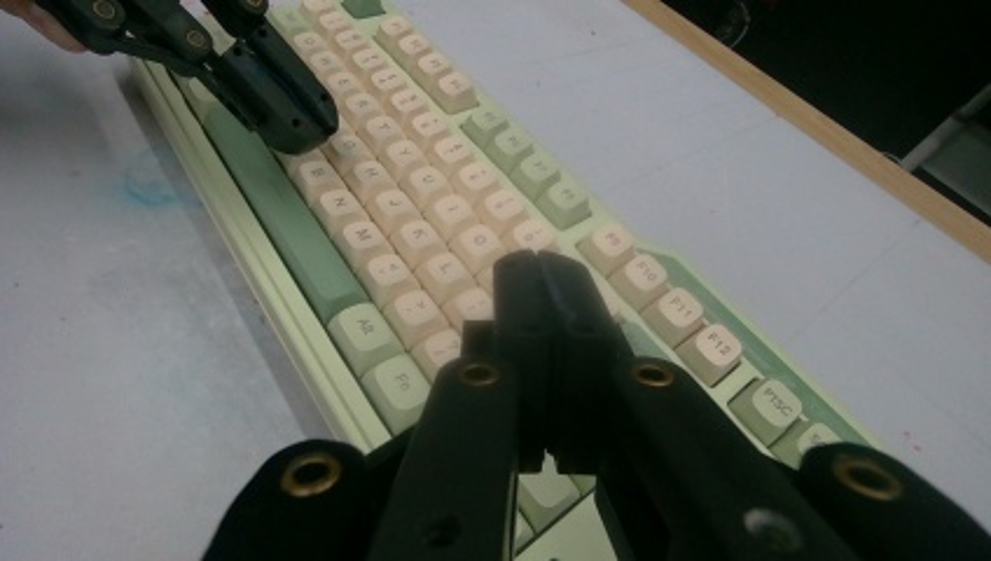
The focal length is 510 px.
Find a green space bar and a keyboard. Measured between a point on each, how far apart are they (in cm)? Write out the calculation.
Green space bar: at (319, 267), depth ≈ 18.0 cm
Keyboard: at (370, 225), depth ≈ 19.5 cm
Gap across the image ≈ 2.2 cm
Depth gap = 19.5 − 18.0 = 1.5 cm
Straight-line distance = √(gap across the image² + depth gap²) = √(2.2² + 1.5²) = 2.7 cm
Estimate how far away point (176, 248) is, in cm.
20.4
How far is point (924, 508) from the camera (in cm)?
5.3
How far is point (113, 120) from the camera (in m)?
0.239
